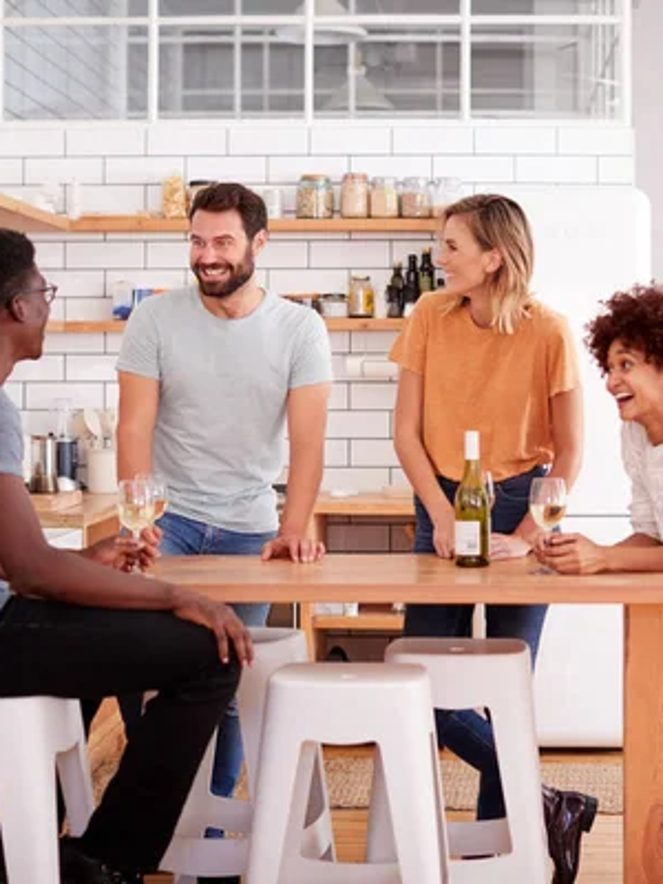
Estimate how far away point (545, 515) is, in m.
2.809
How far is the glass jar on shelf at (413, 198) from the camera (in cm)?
543.0
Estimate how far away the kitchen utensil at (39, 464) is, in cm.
504.3
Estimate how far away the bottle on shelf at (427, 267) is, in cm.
545.7
